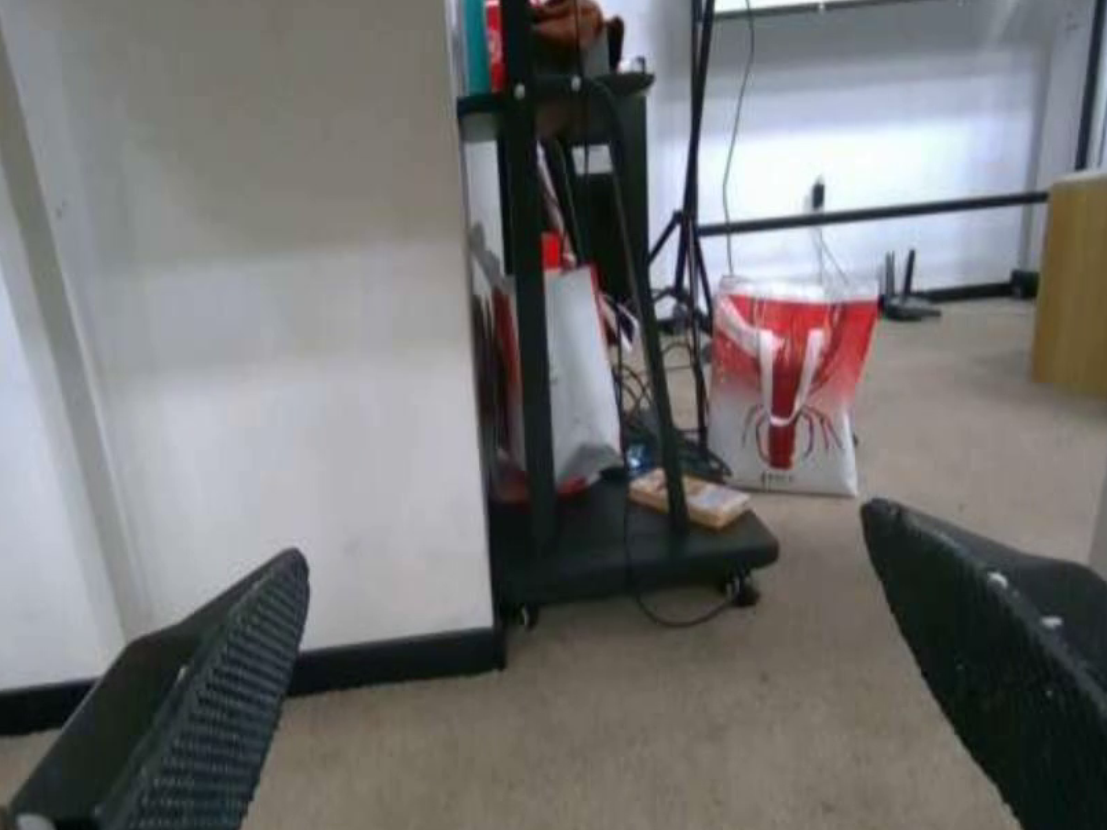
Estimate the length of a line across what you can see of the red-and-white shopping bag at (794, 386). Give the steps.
Physical size ≈ 26.3 cm
Opposite edges: (711, 382), (856, 389)
Size in the image = √((856 - 711)² + (389 - 382)²) = 145 px
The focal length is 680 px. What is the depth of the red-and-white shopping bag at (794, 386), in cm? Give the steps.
Depth = focal length · physical size / size in the image = 680 · 26.3 / 145 = 123.3 cm
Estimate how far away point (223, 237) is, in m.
0.762
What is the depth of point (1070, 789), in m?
0.076
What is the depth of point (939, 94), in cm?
277.4
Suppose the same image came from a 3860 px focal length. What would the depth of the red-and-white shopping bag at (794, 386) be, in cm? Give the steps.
Depth = focal length · physical size / size in the image = 3860 · 26.3 / 145 = 700.1 cm
